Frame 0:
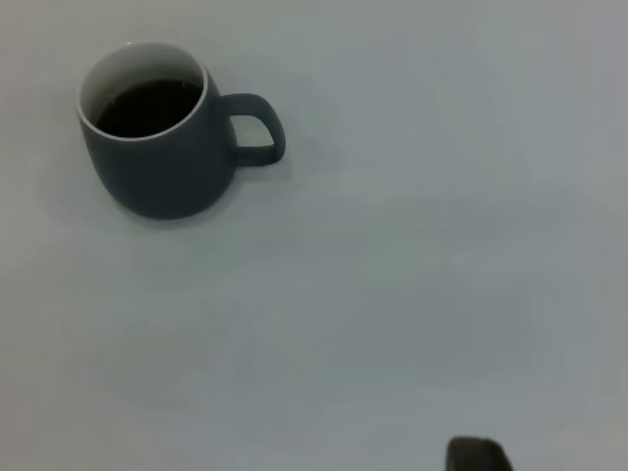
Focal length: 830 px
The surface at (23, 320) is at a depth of 0.528 m.
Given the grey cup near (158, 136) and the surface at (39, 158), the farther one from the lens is the surface at (39, 158).
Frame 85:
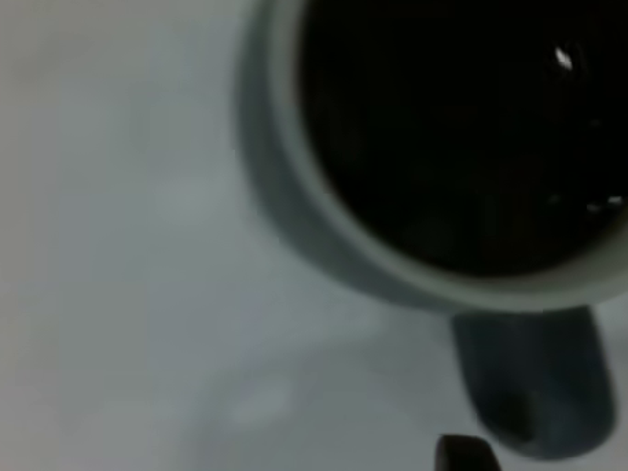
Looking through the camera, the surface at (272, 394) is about 0.226 m away.
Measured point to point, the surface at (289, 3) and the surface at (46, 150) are 0.074 m apart.
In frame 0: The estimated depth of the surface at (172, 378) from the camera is 0.503 m.
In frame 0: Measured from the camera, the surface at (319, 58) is 0.637 m away.
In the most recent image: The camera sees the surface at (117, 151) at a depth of 0.219 m.
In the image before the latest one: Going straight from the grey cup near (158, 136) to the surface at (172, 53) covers 0.082 m.
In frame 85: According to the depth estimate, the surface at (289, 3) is 0.223 m from the camera.
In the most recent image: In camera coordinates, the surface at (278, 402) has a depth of 0.226 m.
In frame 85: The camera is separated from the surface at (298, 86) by 0.224 m.
